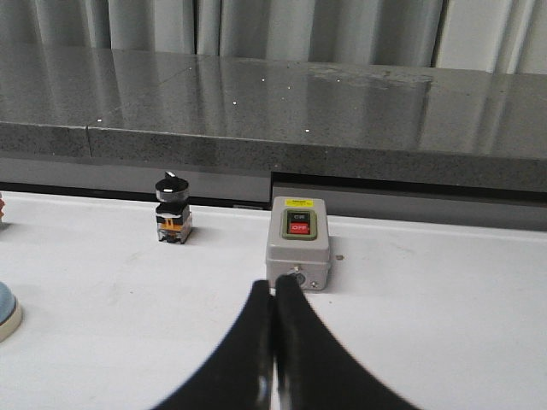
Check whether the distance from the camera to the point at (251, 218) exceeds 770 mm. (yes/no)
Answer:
no
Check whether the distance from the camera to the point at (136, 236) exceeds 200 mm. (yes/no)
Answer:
yes
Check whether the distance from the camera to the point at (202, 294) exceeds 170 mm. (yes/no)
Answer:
yes
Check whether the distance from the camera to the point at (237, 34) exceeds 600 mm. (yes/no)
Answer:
yes
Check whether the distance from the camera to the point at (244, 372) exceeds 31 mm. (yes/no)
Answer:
yes
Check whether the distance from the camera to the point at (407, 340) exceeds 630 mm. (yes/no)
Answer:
no
